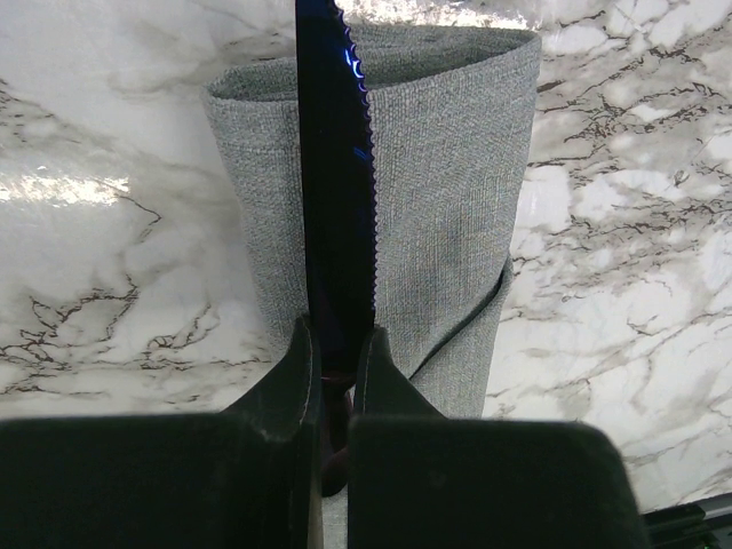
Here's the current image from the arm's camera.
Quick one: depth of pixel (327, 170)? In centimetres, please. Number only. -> 11.0
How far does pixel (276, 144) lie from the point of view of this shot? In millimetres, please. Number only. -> 114
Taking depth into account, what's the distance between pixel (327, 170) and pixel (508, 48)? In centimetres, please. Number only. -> 6.9
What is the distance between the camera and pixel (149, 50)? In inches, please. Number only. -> 4.6
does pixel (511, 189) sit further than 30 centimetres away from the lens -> no
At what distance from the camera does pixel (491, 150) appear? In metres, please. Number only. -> 0.138
